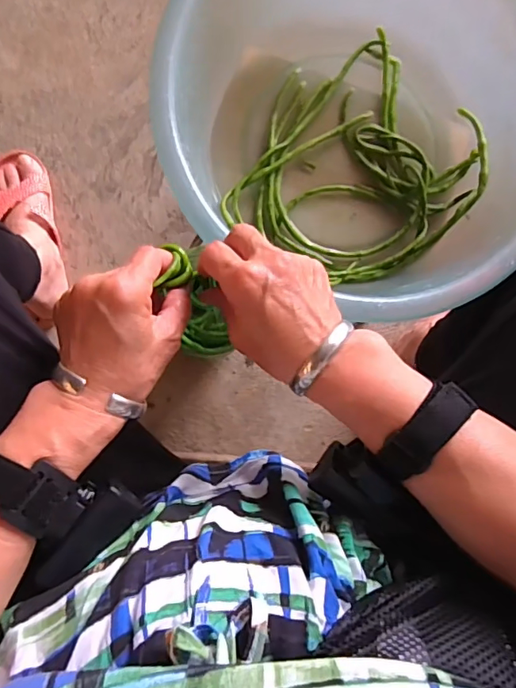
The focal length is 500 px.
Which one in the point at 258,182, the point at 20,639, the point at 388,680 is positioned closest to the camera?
the point at 388,680

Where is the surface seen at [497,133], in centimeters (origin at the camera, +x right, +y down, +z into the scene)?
(23.0, -20.2, 47.9)

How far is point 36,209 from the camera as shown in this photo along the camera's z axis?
0.635m

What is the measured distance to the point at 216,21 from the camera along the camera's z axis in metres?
0.424

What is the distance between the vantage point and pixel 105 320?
29.3 centimetres

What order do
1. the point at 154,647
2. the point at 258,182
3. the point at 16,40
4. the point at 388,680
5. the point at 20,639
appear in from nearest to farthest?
the point at 388,680
the point at 154,647
the point at 20,639
the point at 258,182
the point at 16,40

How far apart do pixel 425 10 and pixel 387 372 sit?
381mm

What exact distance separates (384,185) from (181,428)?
420mm

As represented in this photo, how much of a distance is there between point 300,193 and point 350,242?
0.071 m

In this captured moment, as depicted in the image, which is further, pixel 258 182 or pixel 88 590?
pixel 258 182

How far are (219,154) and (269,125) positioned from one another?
57 millimetres

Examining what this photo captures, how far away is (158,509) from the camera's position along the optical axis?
1.077 feet

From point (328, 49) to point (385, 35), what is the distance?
0.190 ft

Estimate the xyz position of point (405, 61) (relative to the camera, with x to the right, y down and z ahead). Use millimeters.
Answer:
(151, -289, 507)

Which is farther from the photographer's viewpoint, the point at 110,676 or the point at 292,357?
the point at 292,357

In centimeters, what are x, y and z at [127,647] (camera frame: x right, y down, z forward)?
(-6.5, 15.1, 24.9)

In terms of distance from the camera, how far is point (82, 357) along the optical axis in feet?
0.990

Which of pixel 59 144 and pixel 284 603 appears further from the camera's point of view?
pixel 59 144

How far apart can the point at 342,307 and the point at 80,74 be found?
57.6 centimetres

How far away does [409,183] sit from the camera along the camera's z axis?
1.623 feet

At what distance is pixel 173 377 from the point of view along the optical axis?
696 millimetres

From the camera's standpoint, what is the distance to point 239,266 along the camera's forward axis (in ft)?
1.000

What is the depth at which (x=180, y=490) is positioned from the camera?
35.7 cm
